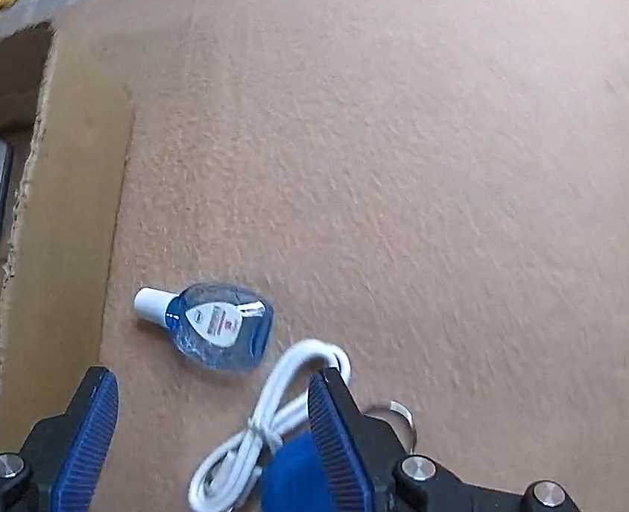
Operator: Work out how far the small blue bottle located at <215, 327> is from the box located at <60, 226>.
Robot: 6.8 cm
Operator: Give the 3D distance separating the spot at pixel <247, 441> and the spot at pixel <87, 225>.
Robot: 10.4 cm
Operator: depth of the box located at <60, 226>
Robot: 14.8 cm
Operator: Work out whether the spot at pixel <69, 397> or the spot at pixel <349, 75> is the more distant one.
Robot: the spot at pixel <349, 75>
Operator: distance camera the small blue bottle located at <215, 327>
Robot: 15.7 cm
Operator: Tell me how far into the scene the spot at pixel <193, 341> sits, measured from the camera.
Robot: 16.0 cm
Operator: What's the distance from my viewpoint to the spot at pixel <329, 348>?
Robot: 15.8 cm
